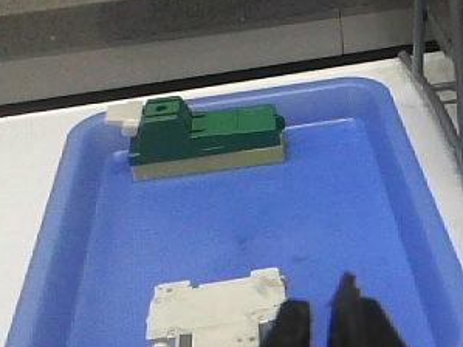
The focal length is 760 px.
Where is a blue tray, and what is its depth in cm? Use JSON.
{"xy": [347, 203], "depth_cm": 54.1}
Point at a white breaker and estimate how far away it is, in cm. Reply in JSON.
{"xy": [205, 330], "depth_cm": 40.6}
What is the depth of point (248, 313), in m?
0.414
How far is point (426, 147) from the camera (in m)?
0.596
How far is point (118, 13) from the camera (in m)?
0.665
